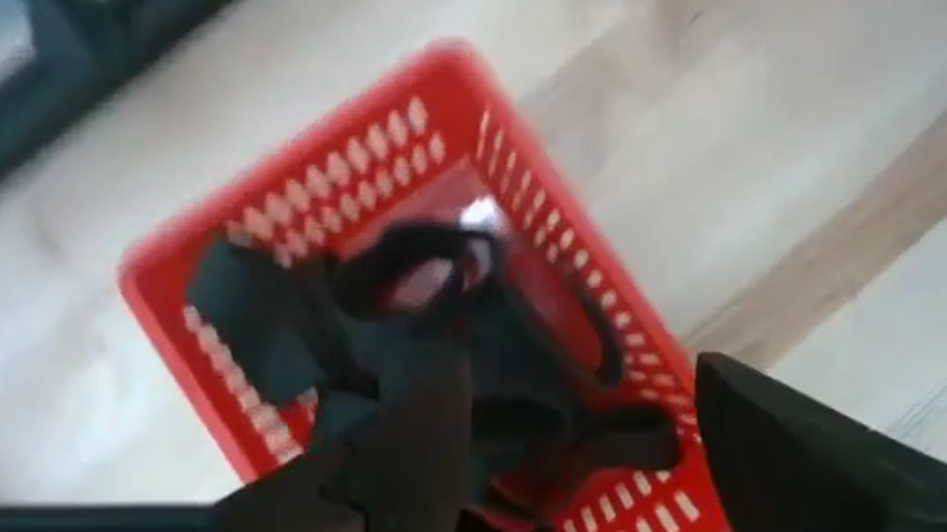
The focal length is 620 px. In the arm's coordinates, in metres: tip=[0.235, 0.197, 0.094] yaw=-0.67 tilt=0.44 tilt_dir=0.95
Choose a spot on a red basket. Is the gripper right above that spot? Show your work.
Red basket: pixel (427, 148)
Going straight down, the gripper lands at: (576, 359)
Offset right in the image: about -0.047 m
Offset up in the image: about 0.066 m
Image right, in the arm's axes = (cos(yaw), sin(yaw)) = (cos(-0.67), sin(-0.67)) = (0.784, -0.621)
Image up, in the arm's axes = (-sin(yaw), cos(yaw)) = (0.621, 0.784)
Move = offset right * image right + offset up * image up = -0.047 * (0.784, -0.621) + 0.066 * (0.621, 0.784) = (0.004, 0.081) m
Target = tip + move = (0.235, 0.197) + (0.004, 0.081) = (0.239, 0.278) m
Distance to move = sqrt(0.004^2 + 0.081^2) = 0.081 m
Lined up (within 0.02 m)? 0.081 >= 0.02, so no
